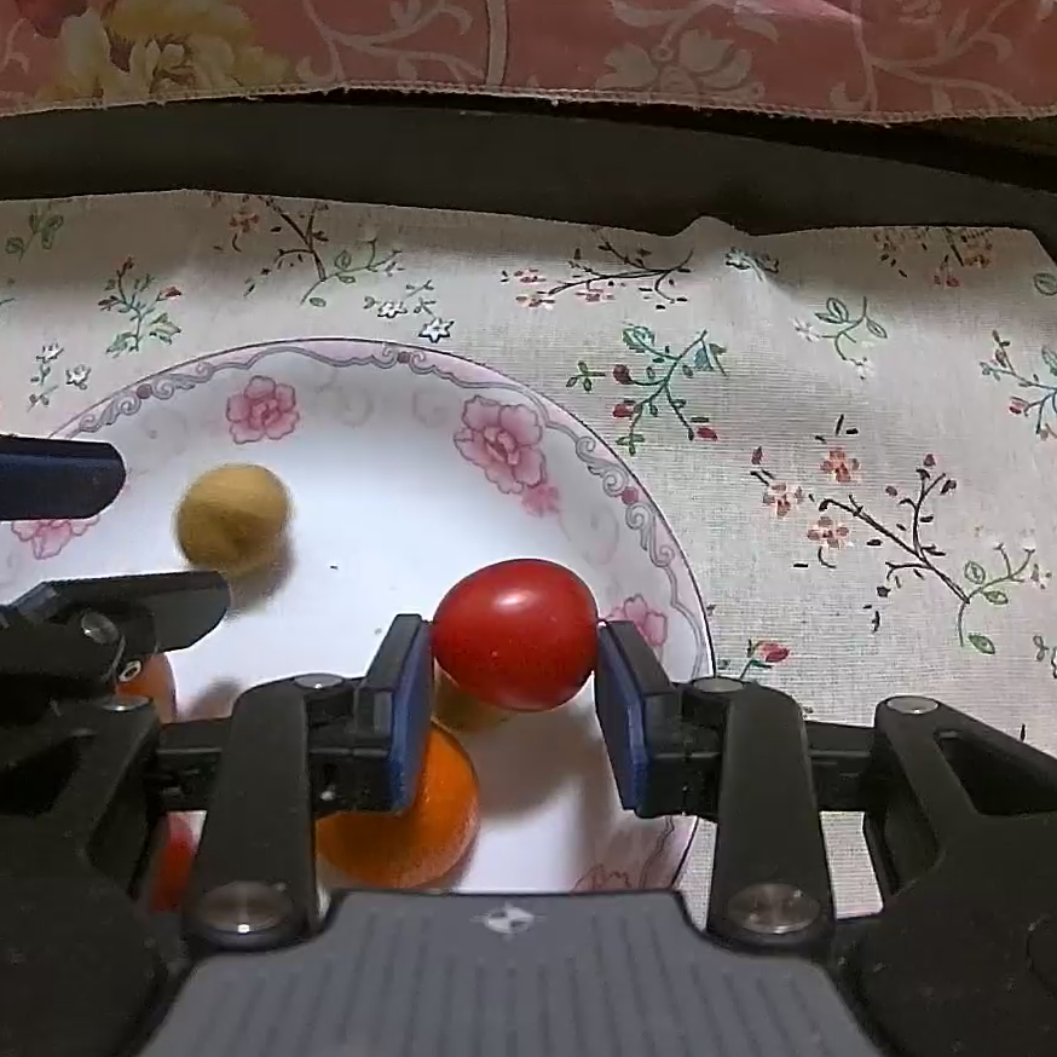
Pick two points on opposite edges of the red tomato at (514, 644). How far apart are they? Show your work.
Real size: about 2.5 cm
Edge pixels: (514, 560), (514, 710)
Size in pixels = 710 - 560 = 150 px
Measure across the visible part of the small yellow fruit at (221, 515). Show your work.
Real size: about 2.4 cm
Edge pixels: (178, 506), (283, 530)
Size in pixels = sqrt((283 - 178)^2 + (530 - 506)^2) = 108 px
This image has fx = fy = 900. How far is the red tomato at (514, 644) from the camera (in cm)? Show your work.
Depth = focal length * real size / size in pixels = 900 * 2.5 / 150 = 15.0 cm
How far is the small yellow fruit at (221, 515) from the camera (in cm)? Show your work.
Depth = focal length * real size / size in pixels = 900 * 2.4 / 108 = 20.0 cm
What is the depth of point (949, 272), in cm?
26.0
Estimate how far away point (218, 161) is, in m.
0.298
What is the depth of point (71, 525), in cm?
21.3
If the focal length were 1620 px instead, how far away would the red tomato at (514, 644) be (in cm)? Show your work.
Depth = focal length * real size / size in pixels = 1620 * 2.5 / 150 = 27.0 cm
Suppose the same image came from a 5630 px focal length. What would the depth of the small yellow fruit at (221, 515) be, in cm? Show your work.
Depth = focal length * real size / size in pixels = 5630 * 2.4 / 108 = 125.1 cm
